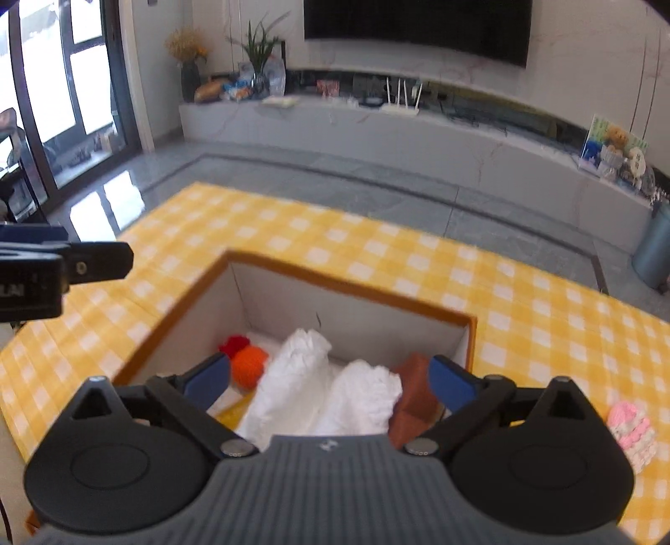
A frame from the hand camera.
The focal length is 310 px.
Query: How far does pixel <539, 277> lie from the point of view of this shot in centimetres? No need to be exact.
Result: 40 cm.
Query: Seen from the camera, which is farther off, pixel <374, 18> or pixel <496, 124>?
Result: Pixel <496, 124> is the farther one.
Query: What's the distance from my viewpoint to pixel <295, 318> in centimetres? No need to be exact.
Result: Its depth is about 29 cm.
